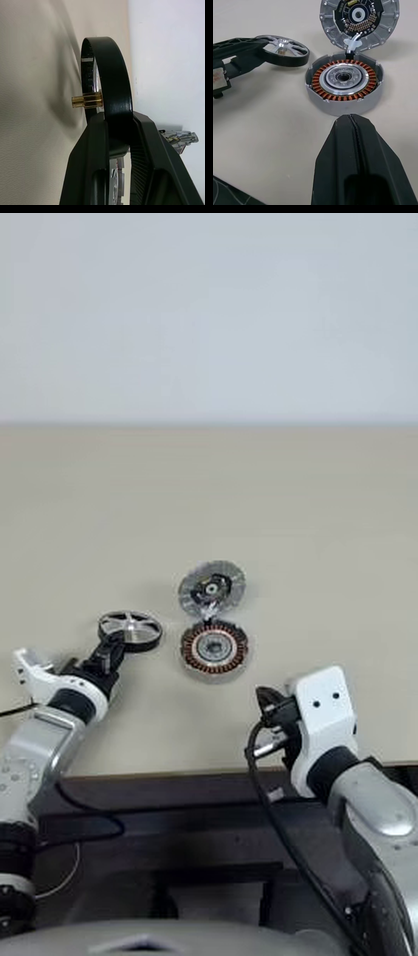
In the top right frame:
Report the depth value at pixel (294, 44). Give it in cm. The z-distance from the camera to pixel (294, 44) is 27.7cm.
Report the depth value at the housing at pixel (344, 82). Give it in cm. The z-distance from the camera to the housing at pixel (344, 82) is 20.9cm.
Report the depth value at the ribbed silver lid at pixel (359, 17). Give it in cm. The z-distance from the camera to the ribbed silver lid at pixel (359, 17) is 21.2cm.
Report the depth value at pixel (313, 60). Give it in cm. The z-distance from the camera to pixel (313, 60) is 27.9cm.
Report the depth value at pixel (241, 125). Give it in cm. The z-distance from the camera to pixel (241, 125) is 21.9cm.
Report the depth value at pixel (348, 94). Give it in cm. The z-distance from the camera to pixel (348, 94) is 19.6cm.
